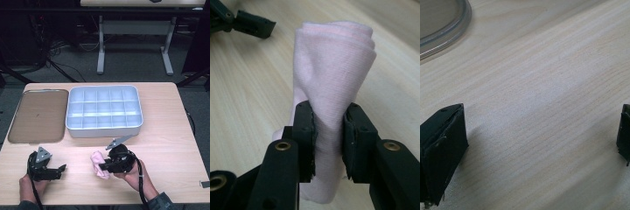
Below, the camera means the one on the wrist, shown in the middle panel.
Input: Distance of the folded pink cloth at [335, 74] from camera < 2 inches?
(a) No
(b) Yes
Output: a
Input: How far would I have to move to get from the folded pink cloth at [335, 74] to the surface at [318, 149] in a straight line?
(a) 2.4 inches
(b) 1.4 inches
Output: b
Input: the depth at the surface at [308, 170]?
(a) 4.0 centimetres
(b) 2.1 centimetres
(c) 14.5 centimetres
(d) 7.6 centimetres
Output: d
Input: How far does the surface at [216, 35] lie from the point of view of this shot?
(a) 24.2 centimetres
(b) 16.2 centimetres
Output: a
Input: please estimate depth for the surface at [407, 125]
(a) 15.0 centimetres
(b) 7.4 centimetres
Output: a
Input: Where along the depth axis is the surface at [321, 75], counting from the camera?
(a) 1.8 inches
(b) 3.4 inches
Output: b
